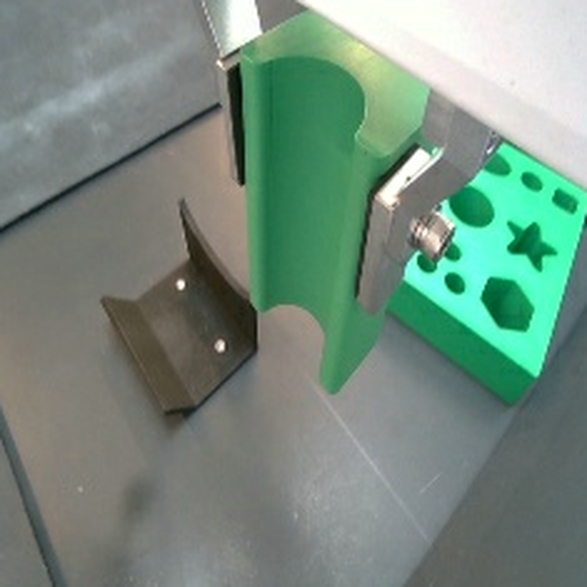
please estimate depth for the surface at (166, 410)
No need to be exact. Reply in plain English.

The surface at (166, 410) lies at roughly 34 cm from the camera.

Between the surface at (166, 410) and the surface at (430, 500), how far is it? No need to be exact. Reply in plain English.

The segment joining the surface at (430, 500) and the surface at (166, 410) has a length of 24 cm.

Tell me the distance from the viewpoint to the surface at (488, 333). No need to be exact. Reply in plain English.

The depth of the surface at (488, 333) is 37 cm.

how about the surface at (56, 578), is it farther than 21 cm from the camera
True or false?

True.

